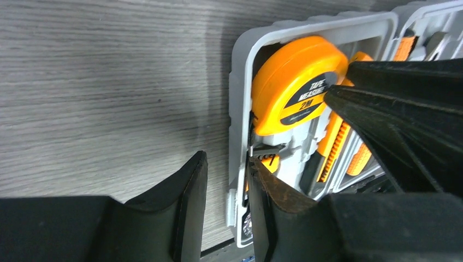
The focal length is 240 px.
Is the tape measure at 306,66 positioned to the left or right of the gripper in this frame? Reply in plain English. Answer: For alignment with the tape measure at 306,66, the direction of travel is right.
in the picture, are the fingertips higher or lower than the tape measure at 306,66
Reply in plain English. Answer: In the picture, the fingertips appear lower than the tape measure at 306,66.
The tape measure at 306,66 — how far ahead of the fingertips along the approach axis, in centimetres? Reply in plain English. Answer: To be level with the tape measure at 306,66, the gripper must still advance 1.4 centimetres.
